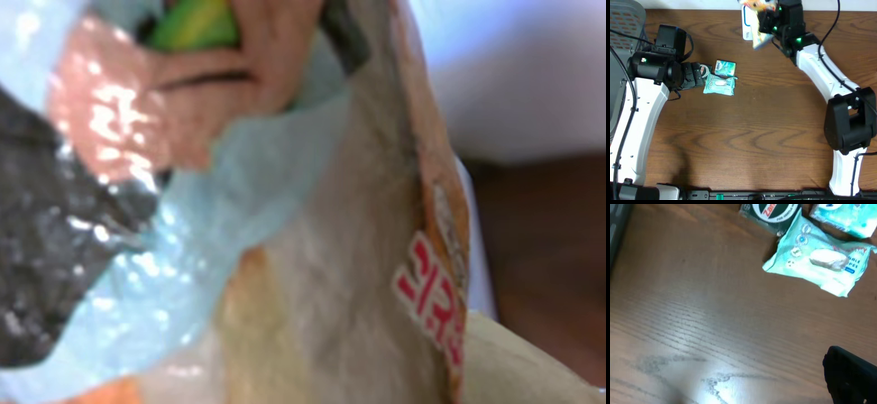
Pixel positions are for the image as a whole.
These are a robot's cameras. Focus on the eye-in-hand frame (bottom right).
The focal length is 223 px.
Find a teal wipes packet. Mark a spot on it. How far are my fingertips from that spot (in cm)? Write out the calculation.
Where the fingertips would meet: at (711, 360), depth ≈ 9.5 cm
Teal wipes packet: at (821, 260), depth ≈ 27.2 cm
Forward = object depth - fingertip depth = 27.2 - 9.5 = 17.7 cm
Right of the fingertips ≈ 13.3 cm
Down from the fingertips ≈ -5.9 cm
Straight-line distance = √(forward² + right² + down²) = √(17.7² + 13.3² + (-5.9)²) = 22.9 cm
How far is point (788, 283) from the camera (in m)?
0.299
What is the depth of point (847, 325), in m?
0.299
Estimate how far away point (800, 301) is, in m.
0.300
